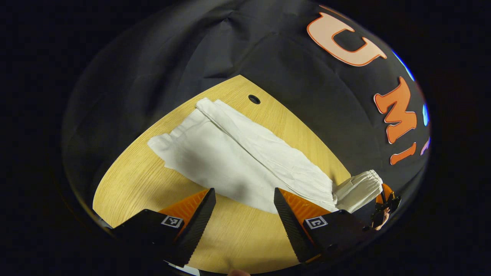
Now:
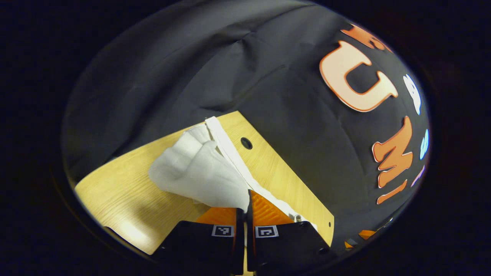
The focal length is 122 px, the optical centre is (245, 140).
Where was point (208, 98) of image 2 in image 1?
[210, 69]
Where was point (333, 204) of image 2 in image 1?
[347, 158]
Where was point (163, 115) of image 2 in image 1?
[170, 95]
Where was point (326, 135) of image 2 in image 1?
[327, 86]
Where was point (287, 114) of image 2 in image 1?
[287, 70]
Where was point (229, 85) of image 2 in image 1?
[226, 54]
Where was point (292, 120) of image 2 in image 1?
[292, 76]
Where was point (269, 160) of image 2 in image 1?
[279, 113]
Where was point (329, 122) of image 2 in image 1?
[327, 75]
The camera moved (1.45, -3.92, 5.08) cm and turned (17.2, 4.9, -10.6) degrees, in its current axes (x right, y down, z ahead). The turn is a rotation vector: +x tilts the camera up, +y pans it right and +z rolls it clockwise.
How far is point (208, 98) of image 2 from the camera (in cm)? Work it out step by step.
Match in image 1: (210, 69)
Lens distortion: too large to triangulate
Estimated depth ~ 46.5 cm
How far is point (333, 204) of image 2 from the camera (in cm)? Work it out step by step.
Match in image 1: (347, 158)
Lens distortion: too large to triangulate
Estimated depth ~ 54.2 cm
